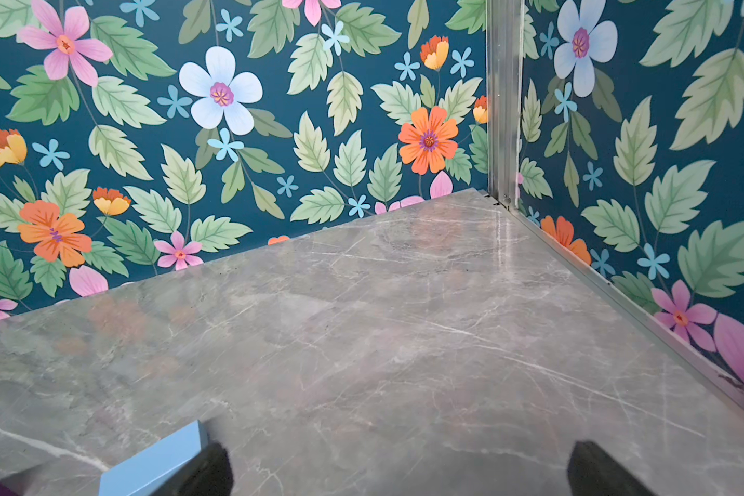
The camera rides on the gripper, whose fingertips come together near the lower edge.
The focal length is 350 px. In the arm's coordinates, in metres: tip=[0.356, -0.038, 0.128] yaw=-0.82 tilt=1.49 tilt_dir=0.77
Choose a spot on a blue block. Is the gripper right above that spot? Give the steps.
Blue block: pixel (133, 480)
Spot straight below the gripper: below the picture
Error right in the picture ≈ -0.184 m
Error up in the picture ≈ 0.068 m
Picture right, in the arm's axes = (cos(yaw), sin(yaw)) = (cos(-0.82), sin(-0.82)) = (0.682, -0.731)
Picture up, in the arm's axes = (-sin(yaw), cos(yaw)) = (0.731, 0.682)
Move = error right × picture right + error up × picture up = -0.184 × (0.682, -0.731) + 0.068 × (0.731, 0.682) = (-0.076, 0.181) m
Goal = tip + move = (0.356, -0.038) + (-0.076, 0.181) = (0.280, 0.143) m
Distance to move = √((-0.076)² + 0.181²) = 0.196 m
Lined up (within 0.02 m)? 0.196 ≥ 0.02, so no
